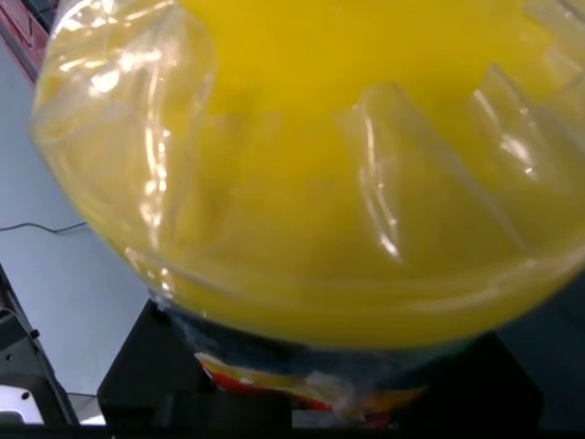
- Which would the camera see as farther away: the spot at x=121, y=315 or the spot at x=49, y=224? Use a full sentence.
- Of the spot at x=121, y=315 and the spot at x=49, y=224, the one farther from the camera is the spot at x=49, y=224.
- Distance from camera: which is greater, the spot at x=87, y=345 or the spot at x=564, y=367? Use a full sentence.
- Between the spot at x=87, y=345 and the spot at x=564, y=367, the more distant from the lens is the spot at x=87, y=345.
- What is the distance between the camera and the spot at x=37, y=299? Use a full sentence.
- Seen from the camera, the spot at x=37, y=299 lies at a depth of 1.204 metres.
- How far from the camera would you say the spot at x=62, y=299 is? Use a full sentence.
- Measured from the camera, the spot at x=62, y=299 is 1.197 metres away.
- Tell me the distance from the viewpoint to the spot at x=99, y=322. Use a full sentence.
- From the viewpoint of this photo, the spot at x=99, y=322 is 1.146 metres away.
